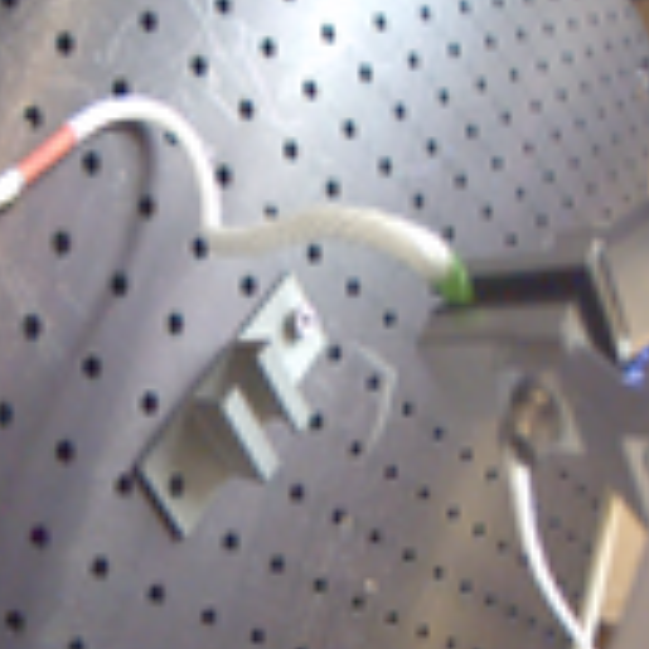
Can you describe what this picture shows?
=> A metal bracket sits on a grey surface full of holes, with white cables and a grey device nearby.
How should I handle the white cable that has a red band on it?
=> Hold it gently and avoid pulling or bending it sharply.
How far is the surface at (204, 223) from me, looking through this camera? Tell me briefly.
=> I'd estimate 24.4 centimetres.
Give me the range from the camera to the fixture at (248, 412). Tell me briefly.
=> Its depth is about 23.7 centimetres.
Guess how far the surface at (185, 494) is from the lens. Tell me briefly.
=> It's roughly 24.9 centimetres from the lens.
At what distance from the camera does the surface at (412, 349) appear? Tell me briefly.
=> 33.0 centimetres.
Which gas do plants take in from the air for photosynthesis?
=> Carbon dioxide
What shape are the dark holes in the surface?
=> Round
